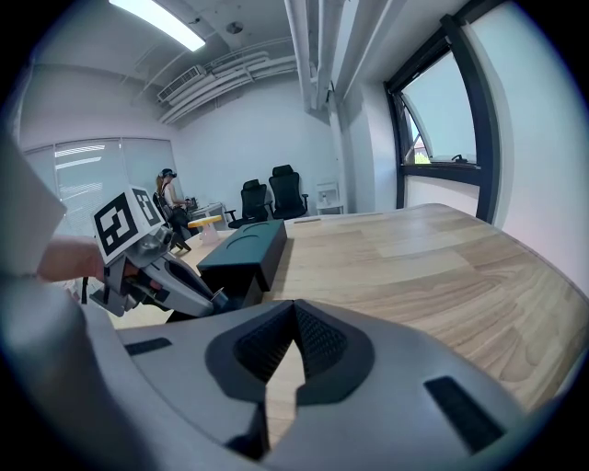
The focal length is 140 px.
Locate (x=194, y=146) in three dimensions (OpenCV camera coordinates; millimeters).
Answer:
(-2029, -1728, 2182)

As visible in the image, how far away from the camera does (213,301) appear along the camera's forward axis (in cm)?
16.9

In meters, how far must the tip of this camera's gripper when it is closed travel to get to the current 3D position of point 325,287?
0.15

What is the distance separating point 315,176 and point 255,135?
1268 mm

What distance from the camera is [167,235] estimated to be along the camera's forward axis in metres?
0.16

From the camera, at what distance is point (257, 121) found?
78.26 inches

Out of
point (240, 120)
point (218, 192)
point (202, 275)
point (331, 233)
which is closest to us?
point (202, 275)

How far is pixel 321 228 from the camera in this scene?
495 mm

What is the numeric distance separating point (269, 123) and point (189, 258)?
97.66 inches

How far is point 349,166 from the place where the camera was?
2058 millimetres

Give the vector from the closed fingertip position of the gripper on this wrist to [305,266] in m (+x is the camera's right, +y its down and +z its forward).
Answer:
(0.029, 0.023, 0.200)

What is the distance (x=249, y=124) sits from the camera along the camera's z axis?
2012 millimetres

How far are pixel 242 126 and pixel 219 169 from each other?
90.5 cm

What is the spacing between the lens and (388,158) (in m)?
1.13

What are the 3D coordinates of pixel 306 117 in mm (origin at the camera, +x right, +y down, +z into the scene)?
(190, -1902, 1912)

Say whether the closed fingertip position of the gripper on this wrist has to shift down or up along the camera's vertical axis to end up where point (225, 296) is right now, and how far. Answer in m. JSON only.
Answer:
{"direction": "down", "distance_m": 0.045}

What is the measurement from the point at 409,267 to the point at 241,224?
81.53 inches

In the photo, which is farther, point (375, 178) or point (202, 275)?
point (375, 178)

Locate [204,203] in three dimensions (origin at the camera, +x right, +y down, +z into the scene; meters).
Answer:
(-1.917, -0.606, 2.618)

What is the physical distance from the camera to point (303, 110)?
187.2 cm

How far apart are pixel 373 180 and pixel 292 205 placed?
1.38 meters

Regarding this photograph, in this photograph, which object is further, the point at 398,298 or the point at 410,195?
the point at 410,195

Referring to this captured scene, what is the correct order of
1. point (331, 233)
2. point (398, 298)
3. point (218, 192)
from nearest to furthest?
point (398, 298) → point (331, 233) → point (218, 192)

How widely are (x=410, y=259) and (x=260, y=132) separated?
8.777ft

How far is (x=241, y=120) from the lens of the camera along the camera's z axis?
1989 millimetres

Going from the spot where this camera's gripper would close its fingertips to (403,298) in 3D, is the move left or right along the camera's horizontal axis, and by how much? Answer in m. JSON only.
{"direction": "right", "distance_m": 0.173}

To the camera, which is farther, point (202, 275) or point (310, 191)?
point (310, 191)
